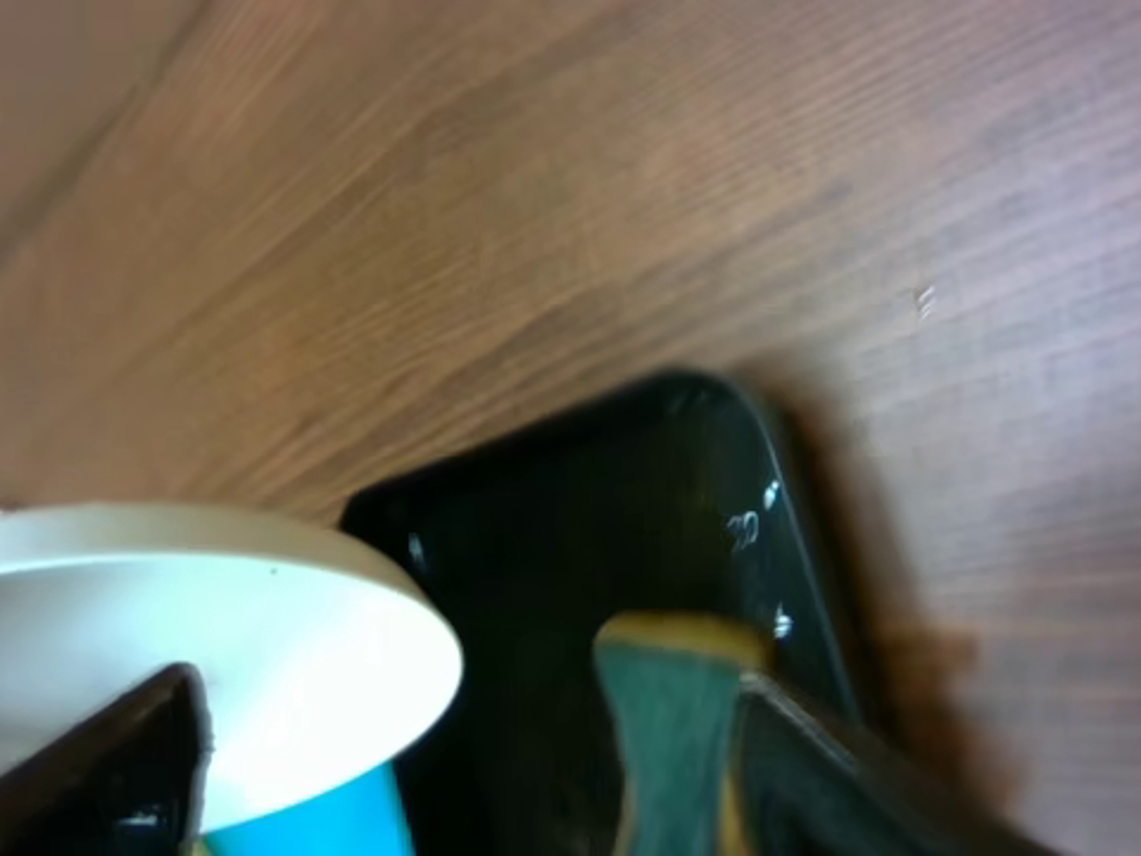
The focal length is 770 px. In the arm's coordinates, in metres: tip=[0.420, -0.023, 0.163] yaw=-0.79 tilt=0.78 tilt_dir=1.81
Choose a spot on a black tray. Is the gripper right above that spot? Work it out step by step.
Black tray: at (628, 510)
Spot straight below the gripper: (846, 521)
Gap right in the picture ≈ -0.071 m
Gap up in the picture ≈ -0.005 m
Picture right, in the arm's axes = (cos(yaw), sin(yaw)) = (cos(-0.79), sin(-0.79)) = (0.704, -0.710)
Picture up, in the arm's axes = (-sin(yaw), cos(yaw)) = (0.710, 0.704)
Move = gap right · picture right + gap up · picture up = -0.071 · (0.704, -0.710) + (-0.005) · (0.710, 0.704) = (-0.054, 0.047) m
New position = tip + move = (0.420, -0.023) + (-0.054, 0.047) = (0.366, 0.024) m
Distance to move = √((-0.054)² + 0.047²) = 0.072 m
Lined up (within 0.02 m)? 0.072 ≥ 0.02, so no
